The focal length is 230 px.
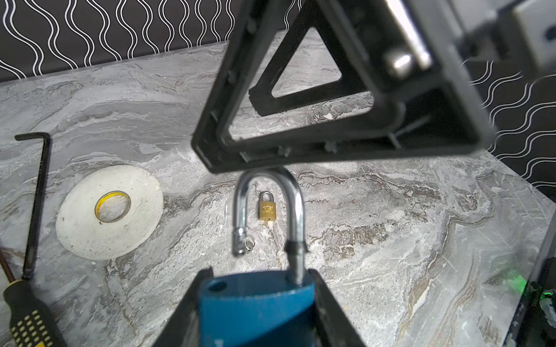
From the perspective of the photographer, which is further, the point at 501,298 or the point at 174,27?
the point at 174,27

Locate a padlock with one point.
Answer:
(256, 316)

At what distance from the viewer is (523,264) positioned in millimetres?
414

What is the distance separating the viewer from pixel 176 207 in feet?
1.033

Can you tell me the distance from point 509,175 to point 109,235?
29.46 inches

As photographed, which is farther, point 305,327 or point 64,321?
point 64,321

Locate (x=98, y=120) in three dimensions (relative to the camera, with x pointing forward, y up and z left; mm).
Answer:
(350, 82, 297)

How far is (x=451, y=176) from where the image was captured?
487mm

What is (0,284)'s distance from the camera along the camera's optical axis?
0.226m

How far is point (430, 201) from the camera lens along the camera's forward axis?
43.9 centimetres

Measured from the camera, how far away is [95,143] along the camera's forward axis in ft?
1.079

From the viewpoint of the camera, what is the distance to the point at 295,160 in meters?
0.073

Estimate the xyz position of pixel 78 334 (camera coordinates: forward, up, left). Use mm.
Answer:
(227, -150, 200)

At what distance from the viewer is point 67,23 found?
0.363 meters

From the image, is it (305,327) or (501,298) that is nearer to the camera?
(305,327)

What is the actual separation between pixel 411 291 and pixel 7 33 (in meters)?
0.725

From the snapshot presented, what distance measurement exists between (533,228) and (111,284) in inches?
26.93

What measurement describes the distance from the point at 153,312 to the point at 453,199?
0.511 m
